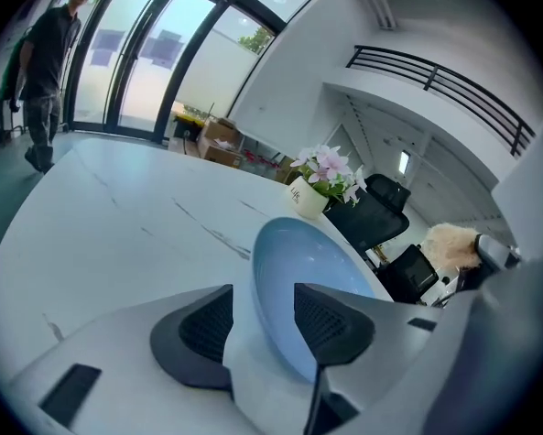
which farther the spot at pixel 230,137 vs the plate located at 312,267: the spot at pixel 230,137
which farther the spot at pixel 225,247 vs the spot at pixel 266,148: the spot at pixel 266,148
which farther the spot at pixel 244,181 vs the spot at pixel 244,89: the spot at pixel 244,89
which farther the spot at pixel 375,294 vs the spot at pixel 206,190: the spot at pixel 375,294
